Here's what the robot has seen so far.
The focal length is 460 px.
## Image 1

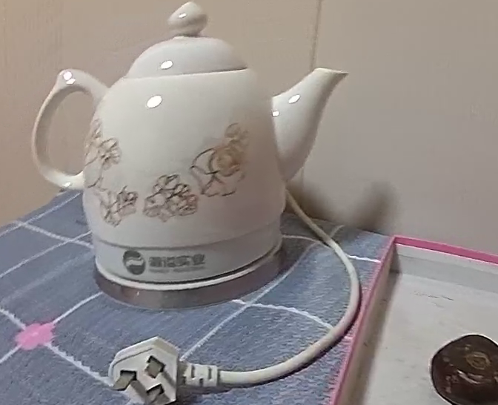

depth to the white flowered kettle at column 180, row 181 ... 28 centimeters
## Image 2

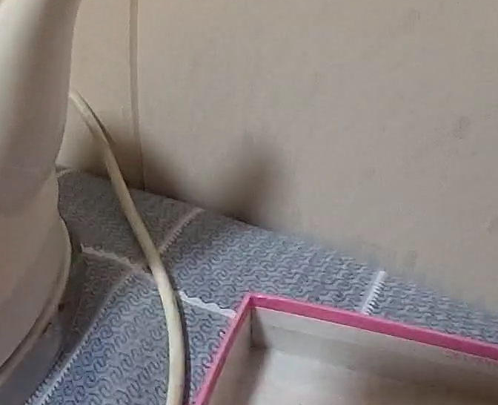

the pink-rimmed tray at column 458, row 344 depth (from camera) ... 15 centimeters
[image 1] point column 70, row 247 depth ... 40 centimeters
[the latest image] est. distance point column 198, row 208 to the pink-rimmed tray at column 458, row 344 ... 16 centimeters
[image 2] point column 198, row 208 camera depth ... 25 centimeters
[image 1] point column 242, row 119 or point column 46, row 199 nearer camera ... point column 242, row 119
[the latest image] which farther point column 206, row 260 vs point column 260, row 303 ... point column 206, row 260
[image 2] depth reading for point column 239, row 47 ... 20 centimeters
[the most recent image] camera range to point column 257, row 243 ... 23 centimeters
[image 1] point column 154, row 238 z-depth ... 29 centimeters
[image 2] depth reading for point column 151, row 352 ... 17 centimeters
